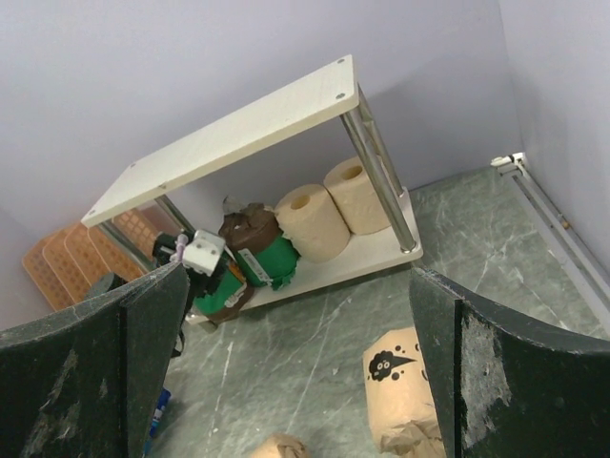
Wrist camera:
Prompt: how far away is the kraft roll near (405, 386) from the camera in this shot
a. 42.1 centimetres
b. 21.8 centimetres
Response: a

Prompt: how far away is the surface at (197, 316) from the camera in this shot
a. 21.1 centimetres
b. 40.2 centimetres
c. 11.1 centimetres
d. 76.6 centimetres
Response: d

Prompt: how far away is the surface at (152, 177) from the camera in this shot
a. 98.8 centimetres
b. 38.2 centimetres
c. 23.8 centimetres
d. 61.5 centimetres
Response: d

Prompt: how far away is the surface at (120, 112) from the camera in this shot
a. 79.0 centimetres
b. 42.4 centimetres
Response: a

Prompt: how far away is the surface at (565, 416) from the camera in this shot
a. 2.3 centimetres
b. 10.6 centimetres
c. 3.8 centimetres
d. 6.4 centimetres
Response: d

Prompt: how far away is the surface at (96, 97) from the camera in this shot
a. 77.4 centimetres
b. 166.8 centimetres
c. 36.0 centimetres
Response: a

